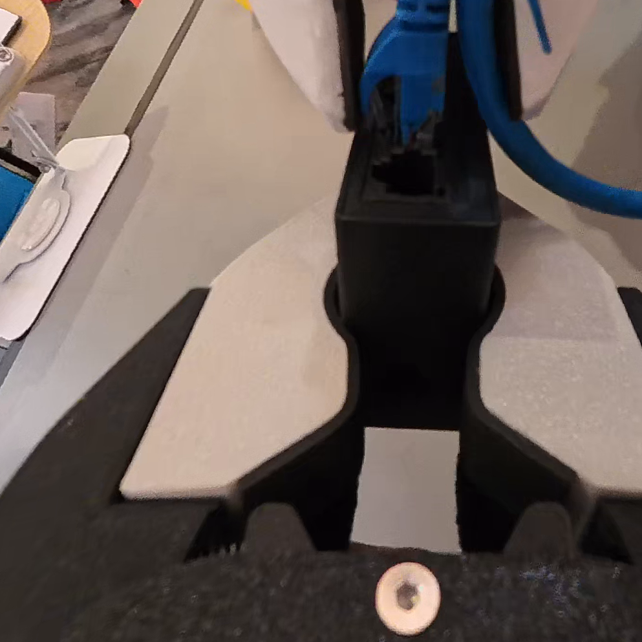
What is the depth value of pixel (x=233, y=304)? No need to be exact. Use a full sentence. Pixel (x=233, y=304) appears at a camera distance of 0.09 m.
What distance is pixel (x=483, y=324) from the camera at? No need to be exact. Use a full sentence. Pixel (x=483, y=324) sits 0.08 m from the camera.
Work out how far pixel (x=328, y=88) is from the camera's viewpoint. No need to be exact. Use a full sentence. Seen from the camera, pixel (x=328, y=88) lies at a depth of 0.08 m.
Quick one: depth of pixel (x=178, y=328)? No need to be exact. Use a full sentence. The distance between the camera and pixel (x=178, y=328) comes out to 0.09 m.
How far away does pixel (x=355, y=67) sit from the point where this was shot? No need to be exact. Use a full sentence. Pixel (x=355, y=67) appears at a camera distance of 0.08 m.
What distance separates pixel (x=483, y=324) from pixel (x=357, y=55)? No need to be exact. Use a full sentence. The estimated distance from pixel (x=357, y=55) to pixel (x=483, y=324) is 0.05 m.
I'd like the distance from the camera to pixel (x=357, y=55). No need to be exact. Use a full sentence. The camera depth at pixel (x=357, y=55) is 0.08 m.
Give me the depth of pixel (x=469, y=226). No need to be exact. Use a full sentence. Pixel (x=469, y=226) is at a depth of 0.07 m.
